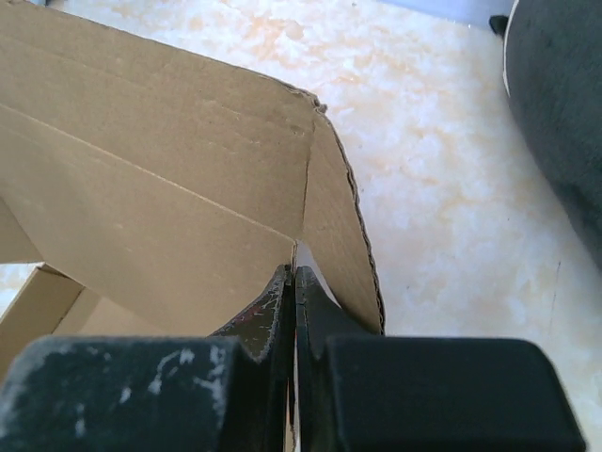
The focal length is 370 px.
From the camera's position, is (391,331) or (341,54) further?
(341,54)

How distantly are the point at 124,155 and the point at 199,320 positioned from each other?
0.381 feet

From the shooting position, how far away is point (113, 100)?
151 millimetres

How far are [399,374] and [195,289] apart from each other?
0.644 feet

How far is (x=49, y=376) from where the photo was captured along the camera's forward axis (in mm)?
31

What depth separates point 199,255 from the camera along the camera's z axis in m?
0.19

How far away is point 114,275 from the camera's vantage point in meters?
0.26

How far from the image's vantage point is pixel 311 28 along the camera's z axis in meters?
0.46

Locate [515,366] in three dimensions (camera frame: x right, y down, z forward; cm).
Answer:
(1.9, 1.2, 3.2)

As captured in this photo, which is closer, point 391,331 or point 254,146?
point 254,146

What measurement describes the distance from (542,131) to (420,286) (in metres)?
0.16

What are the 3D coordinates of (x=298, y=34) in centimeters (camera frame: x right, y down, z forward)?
(-0.3, -24.3, 45.8)

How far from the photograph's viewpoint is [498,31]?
16.35 inches

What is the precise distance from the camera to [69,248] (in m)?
0.27

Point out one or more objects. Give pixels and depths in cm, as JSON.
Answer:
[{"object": "panel", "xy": [150, 179], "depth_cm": 17.0}]

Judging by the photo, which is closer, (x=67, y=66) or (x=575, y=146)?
(x=67, y=66)

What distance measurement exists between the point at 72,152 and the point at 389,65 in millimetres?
356

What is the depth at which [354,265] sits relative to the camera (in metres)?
0.12
